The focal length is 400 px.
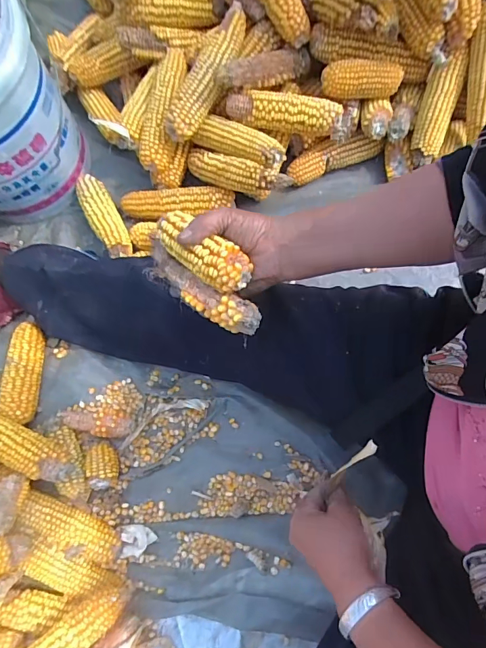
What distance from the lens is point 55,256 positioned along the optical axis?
653 millimetres

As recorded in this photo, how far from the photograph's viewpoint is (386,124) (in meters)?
0.651

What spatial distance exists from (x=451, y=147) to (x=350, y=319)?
1.327 ft

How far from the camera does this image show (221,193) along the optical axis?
0.690 meters

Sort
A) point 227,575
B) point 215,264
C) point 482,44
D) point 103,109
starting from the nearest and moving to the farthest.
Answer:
1. point 215,264
2. point 227,575
3. point 482,44
4. point 103,109

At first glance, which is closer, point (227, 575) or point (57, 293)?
point (227, 575)

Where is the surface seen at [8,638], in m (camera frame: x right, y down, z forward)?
(-0.289, 0.397, 0.478)

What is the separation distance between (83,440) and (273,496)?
0.987 feet

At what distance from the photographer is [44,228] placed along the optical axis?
748mm

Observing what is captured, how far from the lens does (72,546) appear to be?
53.0 cm

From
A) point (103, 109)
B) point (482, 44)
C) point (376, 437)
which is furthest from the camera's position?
point (103, 109)

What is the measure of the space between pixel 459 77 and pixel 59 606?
0.937m

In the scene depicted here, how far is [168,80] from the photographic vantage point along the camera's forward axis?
66.3cm

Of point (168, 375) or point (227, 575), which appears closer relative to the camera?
point (227, 575)

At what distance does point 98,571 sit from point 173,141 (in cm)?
63.0

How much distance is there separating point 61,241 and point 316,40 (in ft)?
1.666

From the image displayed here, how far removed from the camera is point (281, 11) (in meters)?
0.609

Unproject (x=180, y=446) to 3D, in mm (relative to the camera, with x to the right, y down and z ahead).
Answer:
(-90, 190, 590)

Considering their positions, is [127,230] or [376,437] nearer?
[376,437]

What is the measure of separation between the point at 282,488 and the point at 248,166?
489mm

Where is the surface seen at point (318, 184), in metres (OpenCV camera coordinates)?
(0.138, -0.232, 0.722)

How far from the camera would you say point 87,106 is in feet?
2.520

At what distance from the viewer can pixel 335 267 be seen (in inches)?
16.39
